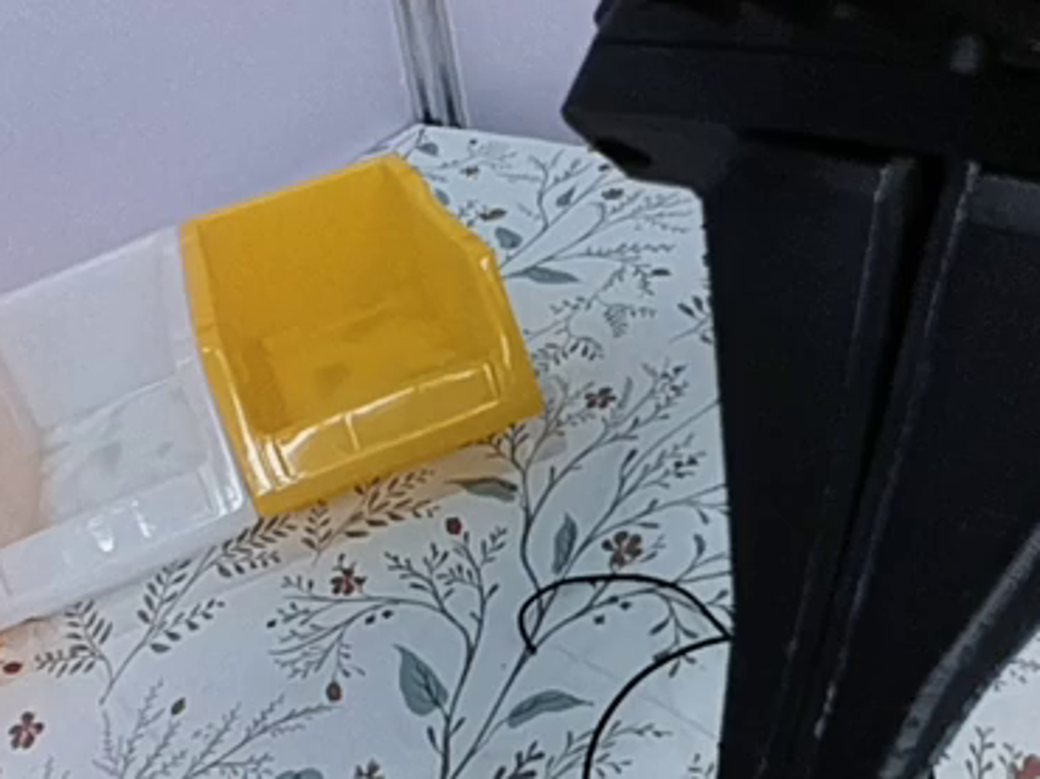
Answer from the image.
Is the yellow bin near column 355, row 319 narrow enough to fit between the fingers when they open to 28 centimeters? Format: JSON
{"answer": true}
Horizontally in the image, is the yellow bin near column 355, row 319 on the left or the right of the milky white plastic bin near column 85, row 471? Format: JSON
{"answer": "right"}
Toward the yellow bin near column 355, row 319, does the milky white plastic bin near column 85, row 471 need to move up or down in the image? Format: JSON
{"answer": "up"}
